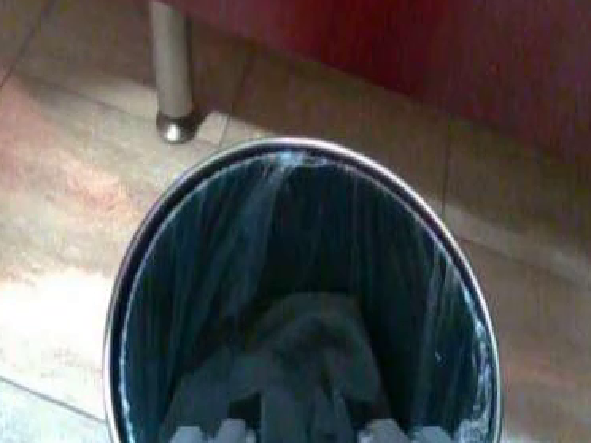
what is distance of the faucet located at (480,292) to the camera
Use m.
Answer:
Not in view.
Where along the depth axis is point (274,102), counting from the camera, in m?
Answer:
About 0.740 m.
